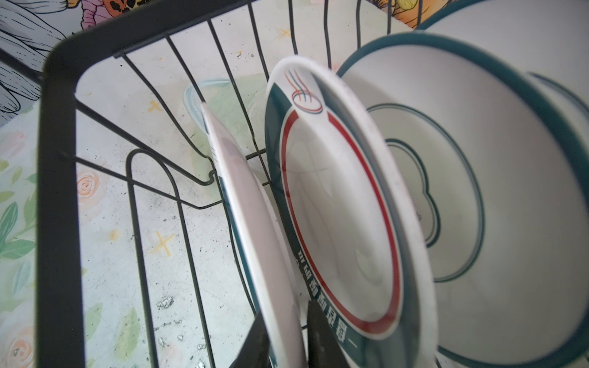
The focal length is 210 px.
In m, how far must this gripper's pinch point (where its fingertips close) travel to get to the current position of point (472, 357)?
0.099

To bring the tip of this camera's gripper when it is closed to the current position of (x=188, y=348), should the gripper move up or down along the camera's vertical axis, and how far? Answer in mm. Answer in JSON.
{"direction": "down", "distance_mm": 94}

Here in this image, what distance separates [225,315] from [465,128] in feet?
0.770

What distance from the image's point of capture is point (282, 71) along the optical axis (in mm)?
112

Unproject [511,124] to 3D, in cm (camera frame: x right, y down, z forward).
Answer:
(7.3, -2.2, 6.8)

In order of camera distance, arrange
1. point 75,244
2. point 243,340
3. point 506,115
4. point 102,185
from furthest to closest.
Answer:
point 102,185
point 243,340
point 75,244
point 506,115

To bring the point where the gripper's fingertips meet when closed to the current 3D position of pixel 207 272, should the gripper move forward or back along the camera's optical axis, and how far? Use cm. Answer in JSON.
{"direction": "forward", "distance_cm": 13.1}

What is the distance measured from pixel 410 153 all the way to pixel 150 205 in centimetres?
27.6

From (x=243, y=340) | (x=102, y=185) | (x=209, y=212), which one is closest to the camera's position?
(x=243, y=340)

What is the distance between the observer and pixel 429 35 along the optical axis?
0.078m

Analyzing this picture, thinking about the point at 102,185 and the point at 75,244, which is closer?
the point at 75,244

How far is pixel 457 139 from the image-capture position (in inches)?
3.47

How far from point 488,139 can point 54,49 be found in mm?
202

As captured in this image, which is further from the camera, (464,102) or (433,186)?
(433,186)

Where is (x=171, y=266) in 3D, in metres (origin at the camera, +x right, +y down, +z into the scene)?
(-0.130, 0.074, 0.230)

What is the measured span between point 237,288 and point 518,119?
23.0 cm

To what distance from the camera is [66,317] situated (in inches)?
3.10

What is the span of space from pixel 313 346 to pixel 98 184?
32.8 cm

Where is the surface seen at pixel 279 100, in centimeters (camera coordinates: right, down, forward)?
(-0.6, -5.9, 13.9)

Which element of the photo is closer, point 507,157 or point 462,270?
point 507,157

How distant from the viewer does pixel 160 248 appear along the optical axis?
23.7 centimetres

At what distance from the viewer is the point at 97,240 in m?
0.245

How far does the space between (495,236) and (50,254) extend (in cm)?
18.2

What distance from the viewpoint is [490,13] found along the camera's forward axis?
10.3 cm

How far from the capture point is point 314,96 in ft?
0.323

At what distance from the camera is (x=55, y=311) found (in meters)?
0.076

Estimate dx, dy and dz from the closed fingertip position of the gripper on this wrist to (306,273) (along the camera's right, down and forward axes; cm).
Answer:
(1.8, 2.1, 10.6)
